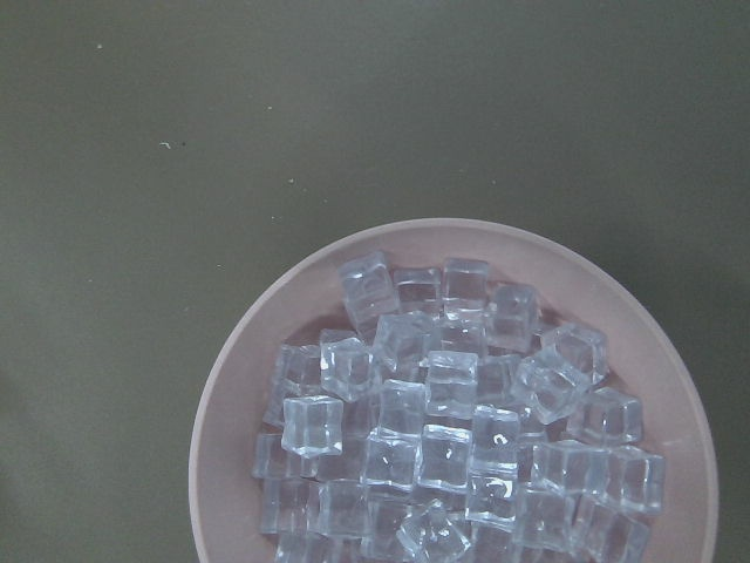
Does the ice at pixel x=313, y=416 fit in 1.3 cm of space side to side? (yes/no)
No
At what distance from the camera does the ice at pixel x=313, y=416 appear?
246 mm
